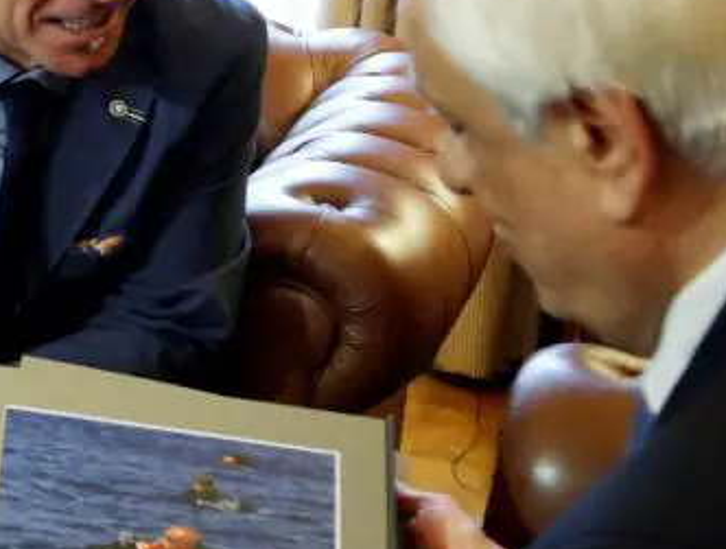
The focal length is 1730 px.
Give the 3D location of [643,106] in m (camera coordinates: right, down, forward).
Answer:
(0.15, -0.09, 0.92)

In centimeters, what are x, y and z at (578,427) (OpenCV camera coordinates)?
(18, 13, 150)

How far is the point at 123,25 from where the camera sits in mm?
1652

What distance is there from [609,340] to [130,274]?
0.75 m

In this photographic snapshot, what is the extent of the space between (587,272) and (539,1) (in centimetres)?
19

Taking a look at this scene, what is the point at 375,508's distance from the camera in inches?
50.5

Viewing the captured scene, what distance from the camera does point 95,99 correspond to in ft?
5.45

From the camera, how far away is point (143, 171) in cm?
166

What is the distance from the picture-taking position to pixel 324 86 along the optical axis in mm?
2240

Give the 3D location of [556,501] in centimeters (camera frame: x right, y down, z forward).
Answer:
(16, 19, 147)

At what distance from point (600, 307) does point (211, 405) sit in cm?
39

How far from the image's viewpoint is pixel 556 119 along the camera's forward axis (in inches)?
37.6

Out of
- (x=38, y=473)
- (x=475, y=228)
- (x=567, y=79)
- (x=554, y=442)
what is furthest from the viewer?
(x=475, y=228)

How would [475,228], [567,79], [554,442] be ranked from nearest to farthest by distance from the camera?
[567,79], [554,442], [475,228]

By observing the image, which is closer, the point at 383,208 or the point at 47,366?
the point at 47,366

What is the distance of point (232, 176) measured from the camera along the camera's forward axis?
5.62 ft

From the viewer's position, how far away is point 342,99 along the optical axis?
210 cm

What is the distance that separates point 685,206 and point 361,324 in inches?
26.9

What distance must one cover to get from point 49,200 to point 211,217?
16 centimetres

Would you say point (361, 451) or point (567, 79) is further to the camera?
point (361, 451)

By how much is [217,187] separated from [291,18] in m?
1.41

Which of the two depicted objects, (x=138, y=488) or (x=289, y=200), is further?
(x=289, y=200)

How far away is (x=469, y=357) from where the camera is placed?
10.3 ft
